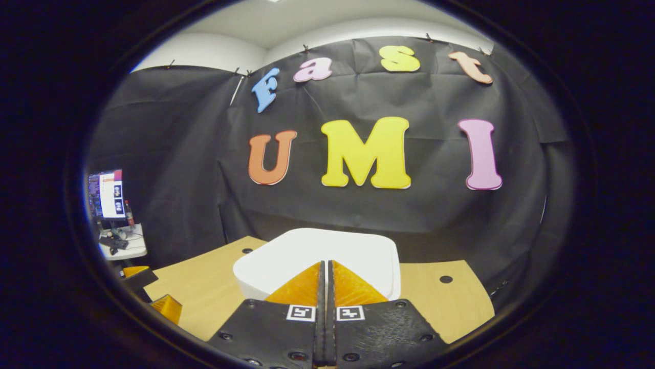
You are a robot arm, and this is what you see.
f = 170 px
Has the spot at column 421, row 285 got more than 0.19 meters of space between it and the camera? Yes.
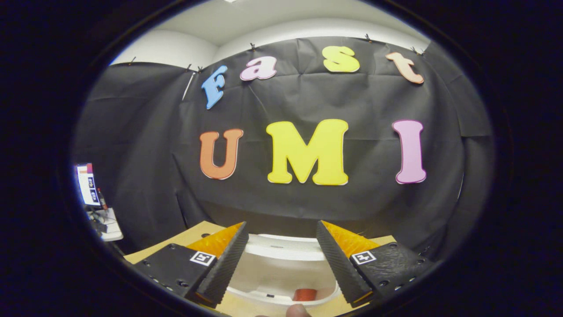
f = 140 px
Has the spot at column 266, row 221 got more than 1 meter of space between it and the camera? No.
